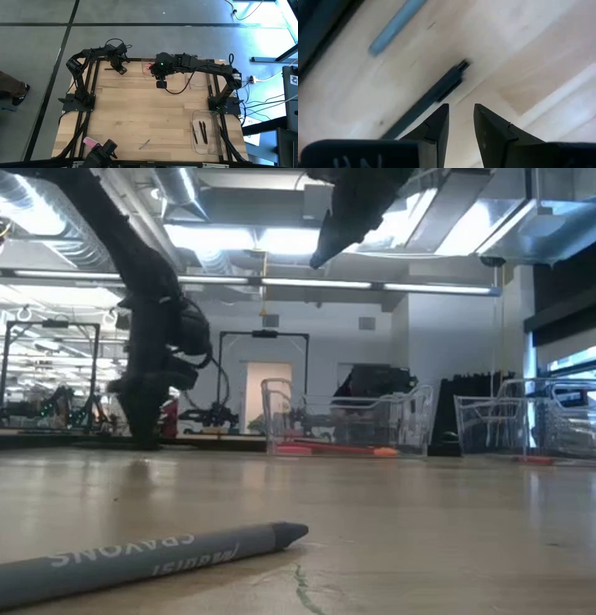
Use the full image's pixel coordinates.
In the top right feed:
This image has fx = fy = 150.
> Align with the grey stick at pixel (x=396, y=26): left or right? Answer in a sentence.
To center on the grey stick at pixel (x=396, y=26), the arm must translate left.
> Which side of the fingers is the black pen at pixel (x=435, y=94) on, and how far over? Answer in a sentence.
Relative to the jaws, the side-to-side position of the black pen at pixel (x=435, y=94) is 2.0 cm left.
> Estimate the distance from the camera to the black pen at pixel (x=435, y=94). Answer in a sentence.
The black pen at pixel (x=435, y=94) is at a depth of 12.2 cm.
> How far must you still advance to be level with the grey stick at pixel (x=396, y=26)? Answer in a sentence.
Projected onto the approach axis, the distance from the fingertips to the grey stick at pixel (x=396, y=26) comes to 1.1 cm.
